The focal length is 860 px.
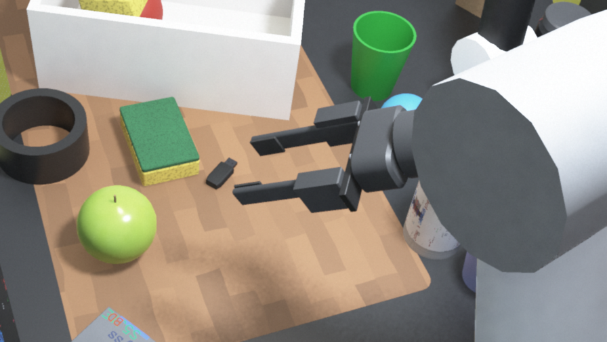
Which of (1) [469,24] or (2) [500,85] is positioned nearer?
(2) [500,85]

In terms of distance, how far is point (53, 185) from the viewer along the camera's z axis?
932 mm

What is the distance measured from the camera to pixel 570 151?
1.168ft

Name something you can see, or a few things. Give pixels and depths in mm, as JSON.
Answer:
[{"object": "plug", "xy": [221, 174], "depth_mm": 957}, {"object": "cup", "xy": [377, 64], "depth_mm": 1021}, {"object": "sponge", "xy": [159, 141], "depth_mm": 952}]

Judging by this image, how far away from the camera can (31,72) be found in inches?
40.96

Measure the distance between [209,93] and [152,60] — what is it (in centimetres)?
7.8

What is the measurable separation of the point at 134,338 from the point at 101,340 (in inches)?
1.17

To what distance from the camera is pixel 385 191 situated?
3.225ft

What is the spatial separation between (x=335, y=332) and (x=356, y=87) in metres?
0.35

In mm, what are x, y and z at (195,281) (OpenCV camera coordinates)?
(-110, 113, 874)

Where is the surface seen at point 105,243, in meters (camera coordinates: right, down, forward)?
(-0.191, 0.070, 0.828)

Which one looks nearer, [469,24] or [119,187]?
[119,187]

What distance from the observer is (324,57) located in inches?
44.16

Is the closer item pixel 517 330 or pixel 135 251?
pixel 517 330

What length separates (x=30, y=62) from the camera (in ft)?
3.45

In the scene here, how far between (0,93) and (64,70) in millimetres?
1347

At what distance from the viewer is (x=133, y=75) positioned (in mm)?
998

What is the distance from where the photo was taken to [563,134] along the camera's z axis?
357 millimetres
